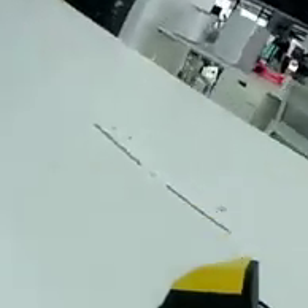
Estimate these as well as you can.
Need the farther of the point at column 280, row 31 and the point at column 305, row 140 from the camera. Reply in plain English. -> That's the point at column 280, row 31.
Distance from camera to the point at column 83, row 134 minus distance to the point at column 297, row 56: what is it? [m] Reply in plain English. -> -3.36 metres, approximately.
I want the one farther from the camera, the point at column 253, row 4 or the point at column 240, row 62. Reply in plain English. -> I think the point at column 253, row 4.
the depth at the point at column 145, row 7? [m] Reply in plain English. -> The point at column 145, row 7 sits about 2.94 metres away.
